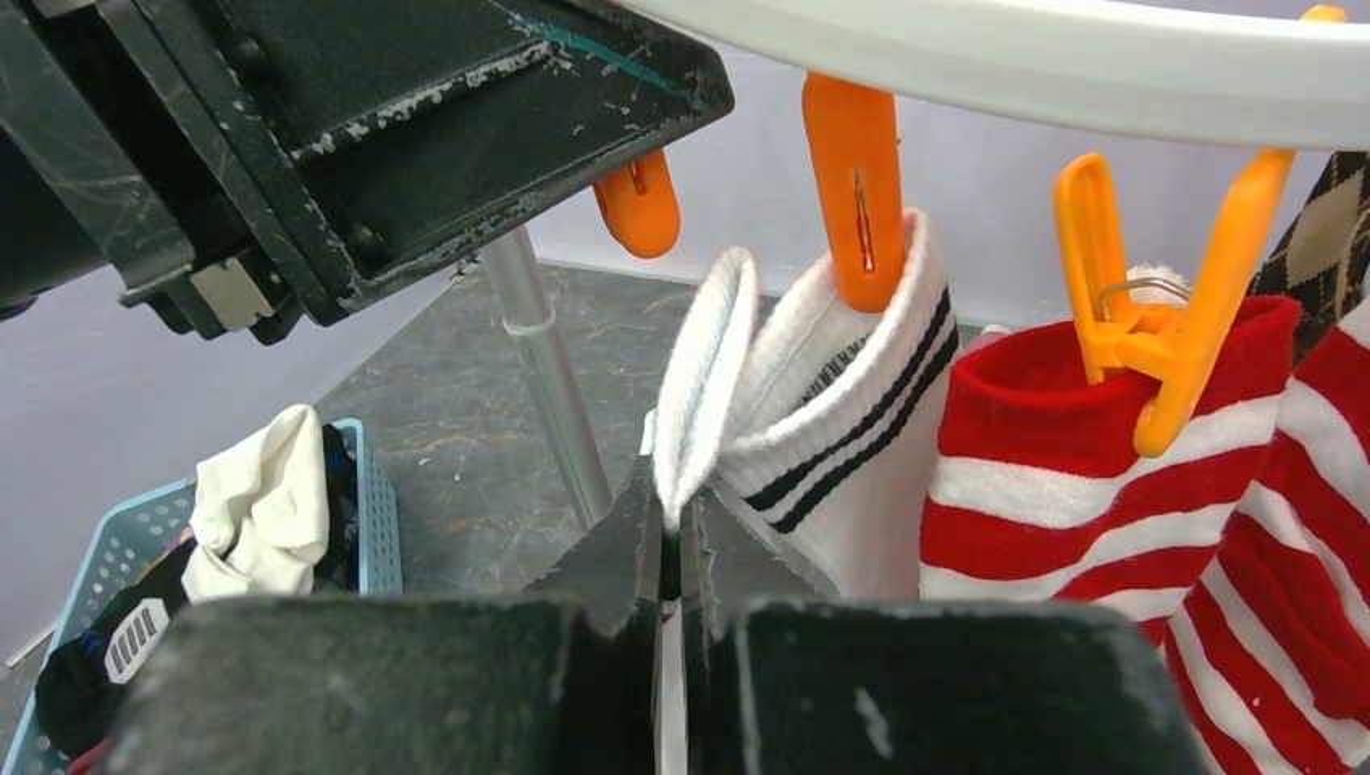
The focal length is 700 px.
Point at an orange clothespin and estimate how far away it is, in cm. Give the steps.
Pixel: (848, 112)
Edges: (819, 195), (900, 187)
Apparent span = √((900 − 819)² + (195 − 187)²) = 81 px
Physical span ≈ 1.5 cm
Distance from the camera = focal length × physical span / apparent span = 700 × 1.5 / 81 = 13.0 cm
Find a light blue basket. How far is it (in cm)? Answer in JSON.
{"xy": [144, 523], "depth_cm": 55.7}
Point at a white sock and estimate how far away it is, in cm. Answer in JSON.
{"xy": [259, 520], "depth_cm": 44.7}
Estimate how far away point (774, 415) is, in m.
0.143
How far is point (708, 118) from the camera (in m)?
0.136
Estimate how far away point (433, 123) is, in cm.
11.8
